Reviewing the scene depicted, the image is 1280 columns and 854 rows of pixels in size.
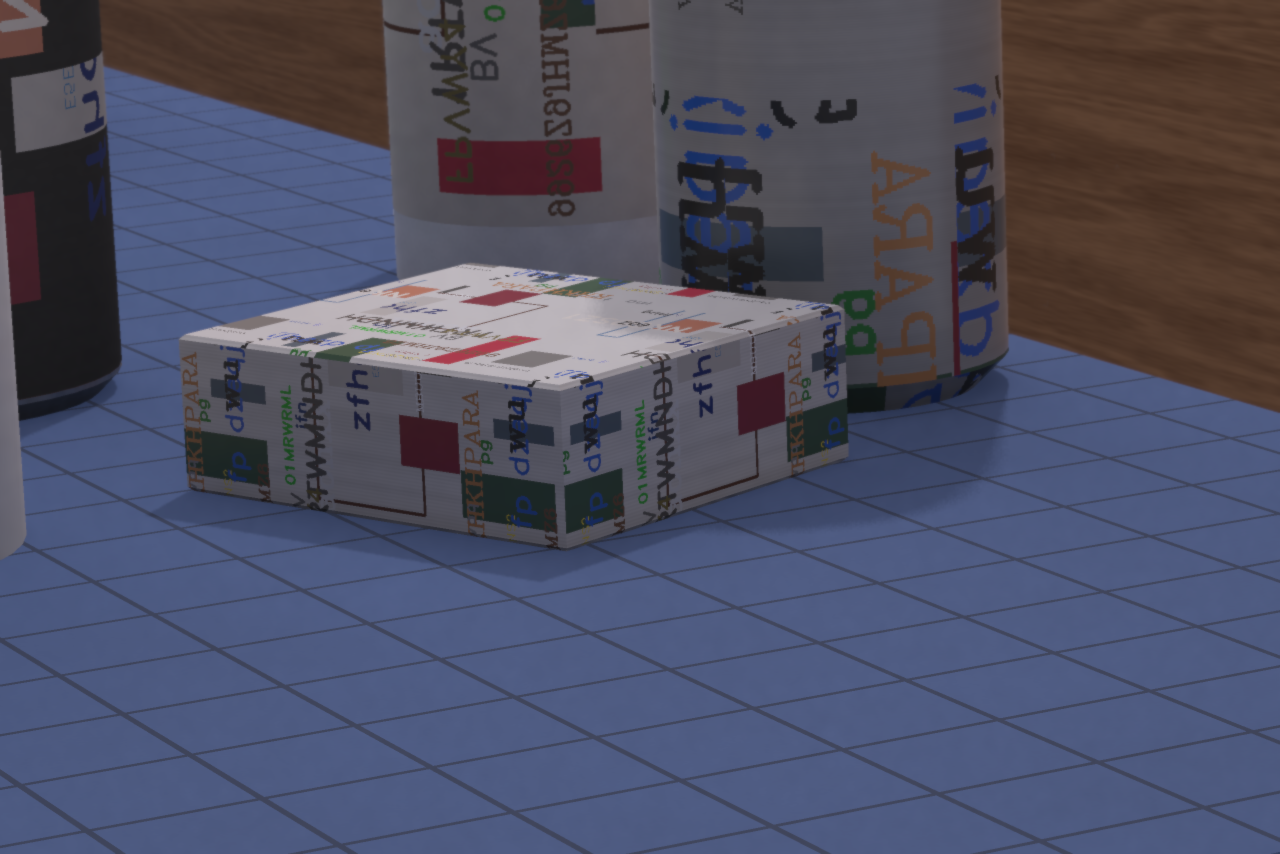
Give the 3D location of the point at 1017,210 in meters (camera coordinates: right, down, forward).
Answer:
(0.114, -0.065, 1.445)

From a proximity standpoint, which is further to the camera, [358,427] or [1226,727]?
[358,427]

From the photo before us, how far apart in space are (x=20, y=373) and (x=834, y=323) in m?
0.162

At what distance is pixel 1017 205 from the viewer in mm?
1445

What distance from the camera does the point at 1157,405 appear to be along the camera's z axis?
0.878 m

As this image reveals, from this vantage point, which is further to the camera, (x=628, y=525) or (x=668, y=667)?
(x=628, y=525)

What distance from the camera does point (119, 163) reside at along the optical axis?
3.925ft

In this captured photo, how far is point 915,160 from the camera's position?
2.850 feet

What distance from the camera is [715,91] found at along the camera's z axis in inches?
34.26

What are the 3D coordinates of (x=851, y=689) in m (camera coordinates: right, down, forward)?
(0.031, 0.038, 0.700)

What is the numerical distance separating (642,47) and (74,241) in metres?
0.150

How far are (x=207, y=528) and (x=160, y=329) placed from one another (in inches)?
7.00

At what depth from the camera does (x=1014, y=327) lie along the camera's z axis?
1.456 m

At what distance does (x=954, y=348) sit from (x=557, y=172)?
0.144m

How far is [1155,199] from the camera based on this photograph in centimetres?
137.8

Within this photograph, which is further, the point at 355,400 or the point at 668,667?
the point at 355,400

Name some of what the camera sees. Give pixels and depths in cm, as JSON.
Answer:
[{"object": "box", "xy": [515, 402], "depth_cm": 78.7}]

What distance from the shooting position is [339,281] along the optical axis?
1.029 metres
